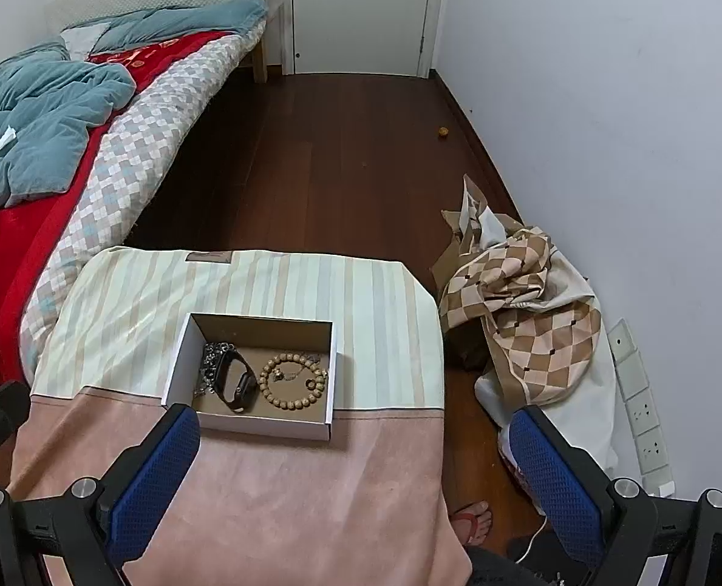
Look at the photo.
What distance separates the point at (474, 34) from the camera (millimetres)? 1414 mm
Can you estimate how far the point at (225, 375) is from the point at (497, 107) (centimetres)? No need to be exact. 145 cm
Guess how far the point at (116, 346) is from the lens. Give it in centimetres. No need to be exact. 44 cm
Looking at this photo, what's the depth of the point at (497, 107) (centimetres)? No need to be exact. 134 cm
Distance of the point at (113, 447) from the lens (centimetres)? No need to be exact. 37 cm
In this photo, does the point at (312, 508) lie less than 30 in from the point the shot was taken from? yep
